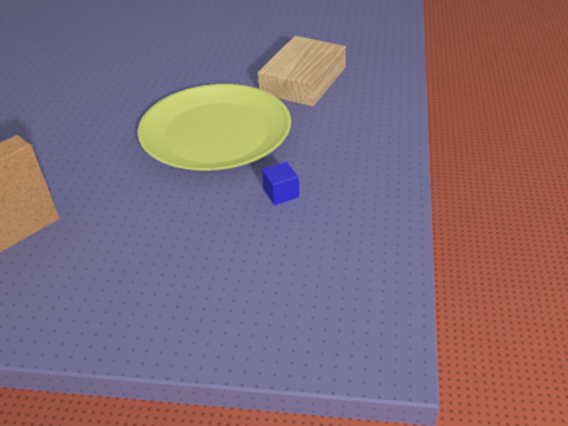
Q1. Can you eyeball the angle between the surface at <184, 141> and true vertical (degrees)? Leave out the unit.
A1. 90

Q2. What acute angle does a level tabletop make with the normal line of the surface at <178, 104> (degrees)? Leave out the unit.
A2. 67

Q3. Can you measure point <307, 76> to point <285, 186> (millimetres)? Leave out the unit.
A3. 197

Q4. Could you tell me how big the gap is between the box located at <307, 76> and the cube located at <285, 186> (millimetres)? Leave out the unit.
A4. 148

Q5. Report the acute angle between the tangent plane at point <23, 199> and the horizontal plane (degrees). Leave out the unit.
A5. 90

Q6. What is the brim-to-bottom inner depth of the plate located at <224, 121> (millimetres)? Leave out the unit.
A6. 11

